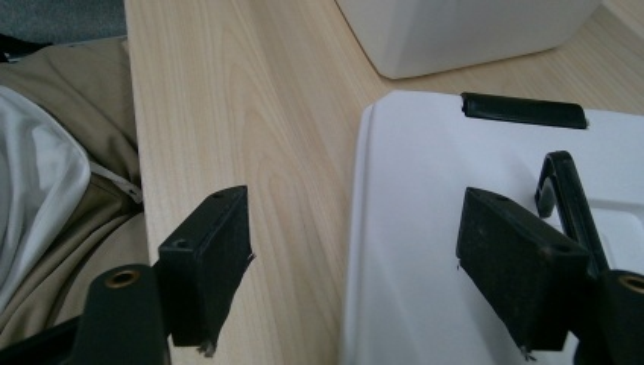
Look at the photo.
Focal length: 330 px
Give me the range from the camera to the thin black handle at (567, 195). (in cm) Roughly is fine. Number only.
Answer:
12
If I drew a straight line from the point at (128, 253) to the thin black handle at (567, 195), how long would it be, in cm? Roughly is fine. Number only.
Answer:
29
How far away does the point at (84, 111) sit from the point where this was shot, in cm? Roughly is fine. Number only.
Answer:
31
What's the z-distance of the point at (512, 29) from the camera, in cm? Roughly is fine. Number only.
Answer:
21
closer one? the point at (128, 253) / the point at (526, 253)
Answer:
point at (526, 253)
